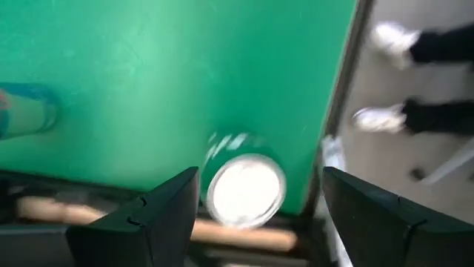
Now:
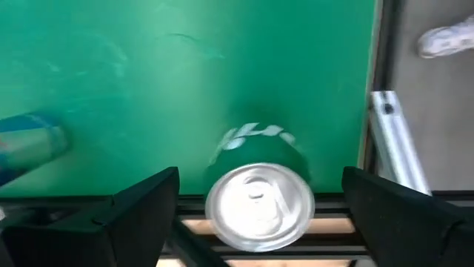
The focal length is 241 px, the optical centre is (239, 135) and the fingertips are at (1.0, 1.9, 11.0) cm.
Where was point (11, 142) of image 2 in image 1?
[12, 104]
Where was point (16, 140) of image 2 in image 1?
[17, 104]
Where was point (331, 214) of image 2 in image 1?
[279, 228]
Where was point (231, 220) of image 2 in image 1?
[219, 201]
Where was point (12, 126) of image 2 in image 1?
[14, 92]
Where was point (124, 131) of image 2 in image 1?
[113, 123]
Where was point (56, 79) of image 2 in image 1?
[68, 63]
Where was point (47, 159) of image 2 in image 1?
[32, 131]
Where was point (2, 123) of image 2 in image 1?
[3, 85]
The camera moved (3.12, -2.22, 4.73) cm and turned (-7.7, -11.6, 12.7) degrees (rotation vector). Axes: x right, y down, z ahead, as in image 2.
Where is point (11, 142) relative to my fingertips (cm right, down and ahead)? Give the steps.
Same point in image 1: (12, 104)
Lens distortion: small
Corrected for the turn = (12, 104) rotated by (7.7, 11.6, -12.7) degrees = (84, 117)
Shift in x = 84 - 11 = 73 px
Pixels from centre = 84 - 239 = -155 px
Depth = (focal length * move right - pixels from centre * move ahead) / shift = (241 * 3.12 - (-155) * 4.73) / 73 = (751.92 - (-733.15)) / 73 = 1485.07 / 73 = 20.3 cm
Right of the camera ≈ -19.5 cm
Down from the camera ≈ 0.6 cm
From the fingertips = (right, down, depth) - fingertips = (-19.5, 0.6, 20.3) - (1.0, 1.9, 11.0) = (-20.5, -1.3, 9.3) cm
Is that point where the fingertips would close? no
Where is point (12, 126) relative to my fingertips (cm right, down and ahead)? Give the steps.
Same point in image 1: (14, 92)
Lens distortion: small
Corrected for the turn = (14, 92) rotated by (7.7, 11.6, -12.7) degrees = (82, 107)
Shift in x = 82 - 12 = 70 px
Pixels from centre = 82 - 239 = -157 px
Depth = (focal length * move right - pixels from centre * move ahead) / shift = (241 * 3.12 - (-157) * 4.73) / 70 = (751.92 - (-742.61)) / 70 = 1494.53 / 70 = 21.4 cm
Right of the camera ≈ -20.4 cm
Down from the camera ≈ -0.8 cm
From the fingertips = (right, down, depth) - fingertips = (-20.4, -0.8, 21.4) - (1.0, 1.9, 11.0) = (-21.4, -2.7, 10.4) cm
Is that point where the fingertips would close? no
